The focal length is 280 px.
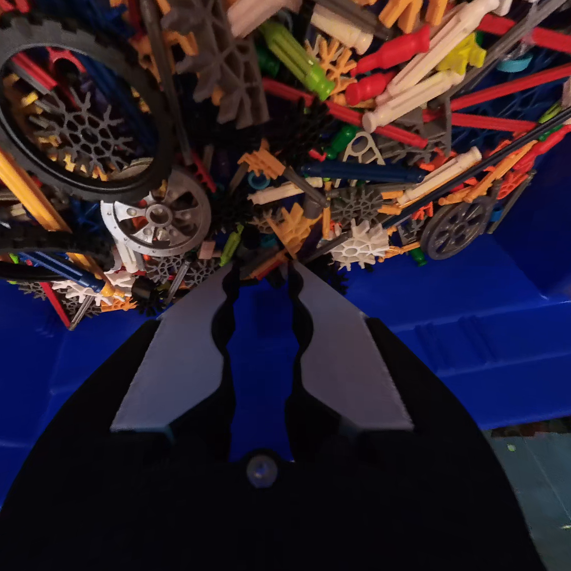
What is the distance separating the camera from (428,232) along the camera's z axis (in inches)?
5.96

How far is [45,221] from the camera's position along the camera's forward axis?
0.275 feet

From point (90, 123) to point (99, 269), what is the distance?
56mm

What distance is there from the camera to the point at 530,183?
0.148 meters

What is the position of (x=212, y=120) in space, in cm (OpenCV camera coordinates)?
(-2.3, -5.0, 8.4)

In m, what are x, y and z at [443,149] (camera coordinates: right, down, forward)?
(0.061, -0.053, 0.115)

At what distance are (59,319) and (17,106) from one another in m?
0.123

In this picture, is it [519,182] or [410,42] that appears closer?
[410,42]

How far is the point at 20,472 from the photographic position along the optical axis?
0.166ft

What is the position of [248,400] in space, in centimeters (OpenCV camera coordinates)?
(-1.9, 5.8, 13.6)

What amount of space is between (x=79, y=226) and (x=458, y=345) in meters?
0.177

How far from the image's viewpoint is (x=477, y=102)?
0.103 metres

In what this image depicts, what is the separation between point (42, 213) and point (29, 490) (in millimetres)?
75

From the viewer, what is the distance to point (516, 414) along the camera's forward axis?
5.12 inches

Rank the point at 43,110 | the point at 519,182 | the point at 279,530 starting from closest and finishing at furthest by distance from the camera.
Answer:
the point at 279,530 < the point at 43,110 < the point at 519,182

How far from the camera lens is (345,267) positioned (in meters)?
0.170

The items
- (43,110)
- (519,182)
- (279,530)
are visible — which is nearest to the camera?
(279,530)

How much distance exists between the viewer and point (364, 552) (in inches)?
1.64

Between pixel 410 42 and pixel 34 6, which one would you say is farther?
pixel 410 42

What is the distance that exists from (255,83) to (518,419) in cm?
16.8

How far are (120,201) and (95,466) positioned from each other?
0.075 m

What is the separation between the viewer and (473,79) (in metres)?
0.098
